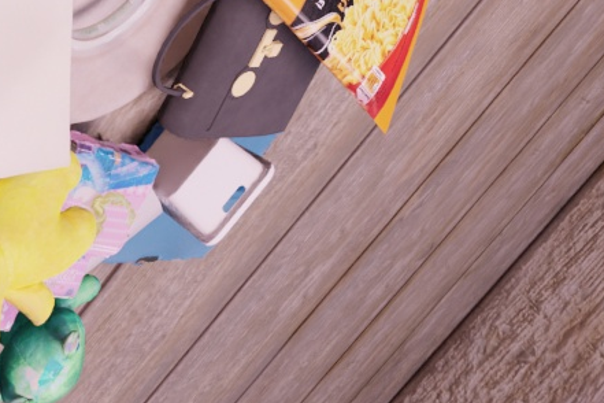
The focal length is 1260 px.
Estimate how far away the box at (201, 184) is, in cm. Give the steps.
Edges: (109, 262), (274, 135)
Physical size ≈ 19.1 cm
Size in the image = √((274 − 109)² + (262 − 135)²) = 208 px
Distance = focal length × physical size ÷ size in the image = 1260 × 19.1 ÷ 208 = 115.7 cm
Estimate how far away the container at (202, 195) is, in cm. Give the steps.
Edges: (155, 139), (247, 209)
Physical size ≈ 9.3 cm
Size in the image = √((247 − 155)² + (209 − 139)²) = 116 px
Distance = focal length × physical size ÷ size in the image = 1260 × 9.3 ÷ 116 = 101.0 cm
